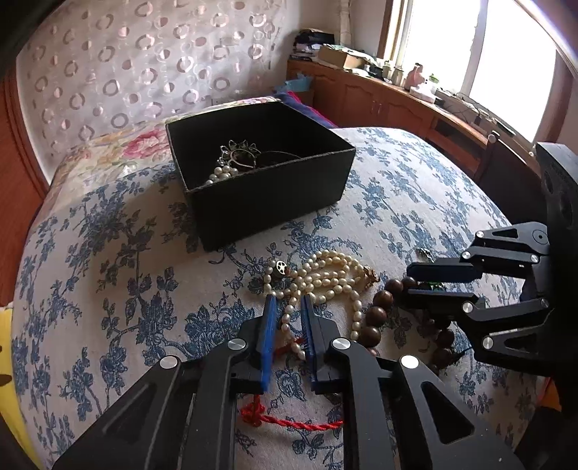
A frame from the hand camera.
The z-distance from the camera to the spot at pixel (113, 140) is 809 mm.
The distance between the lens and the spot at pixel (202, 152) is 204 mm.
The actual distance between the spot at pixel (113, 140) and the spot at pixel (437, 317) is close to 1388 mm.
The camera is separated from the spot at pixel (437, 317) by 118 mm.
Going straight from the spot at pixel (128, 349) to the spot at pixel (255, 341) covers 98 mm.
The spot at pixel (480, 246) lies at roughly 125 mm from the camera.
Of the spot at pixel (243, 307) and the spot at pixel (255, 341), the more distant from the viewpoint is the spot at pixel (243, 307).
